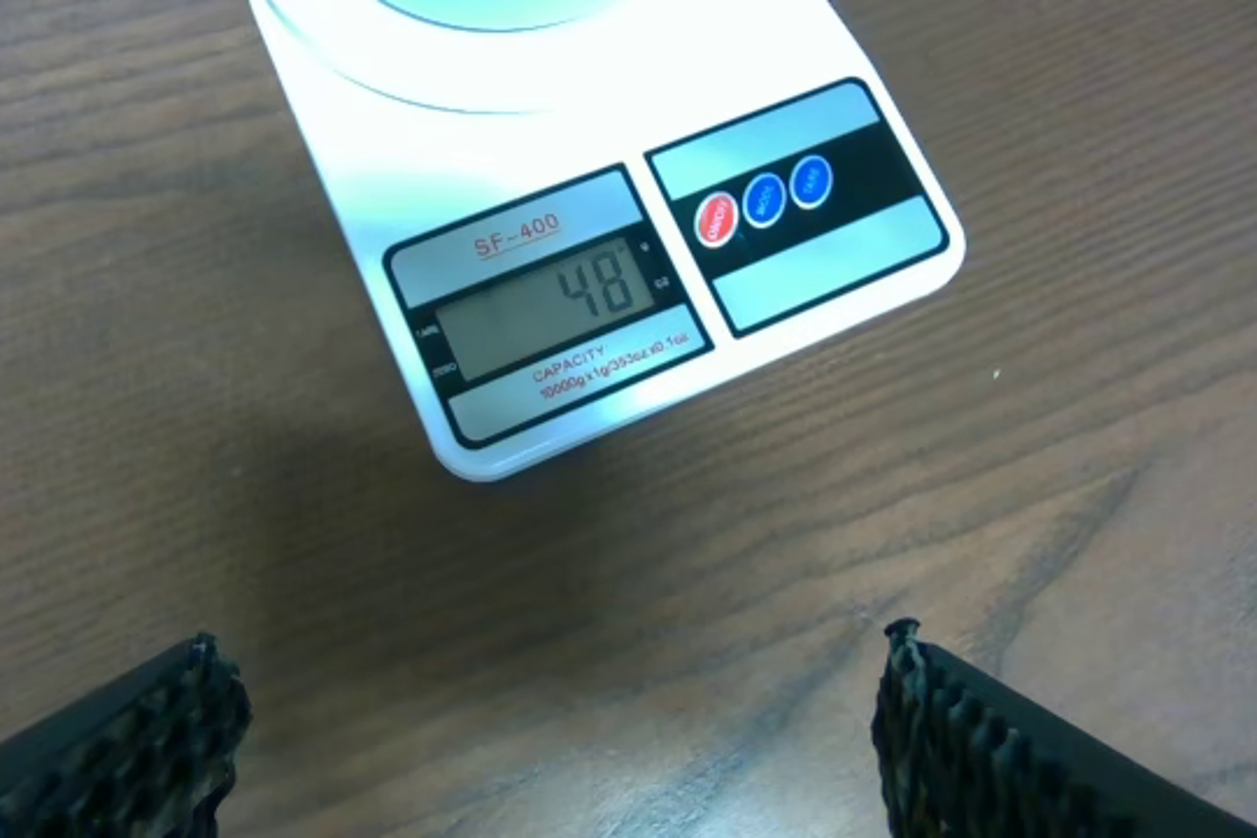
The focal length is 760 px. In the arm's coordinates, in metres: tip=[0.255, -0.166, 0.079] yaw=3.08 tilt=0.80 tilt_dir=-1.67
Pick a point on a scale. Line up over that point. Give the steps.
Scale: pixel (636, 196)
Spot straight below the gripper: (540, 688)
Error right in the image ≈ 0.022 m
Error up in the image ≈ 0.121 m
Image right, in the arm's axes = (cos(yaw), sin(yaw)) = (cos(3.08), sin(3.08)) = (-0.998, 0.062)
Image up, in the arm's axes = (-sin(yaw), cos(yaw)) = (-0.062, -0.998)
Move = error right × image right + error up × image up = 0.022 × (-0.998, 0.062) + 0.121 × (-0.062, -0.998) = (-0.029, -0.119) m
Goal = tip + move = (0.255, -0.166) + (-0.029, -0.119) = (0.226, -0.285) m
Length of the move = √((-0.029)² + (-0.119)²) = 0.122 m
Already lined up (within 0.02 m)? 0.122 ≥ 0.02, so no
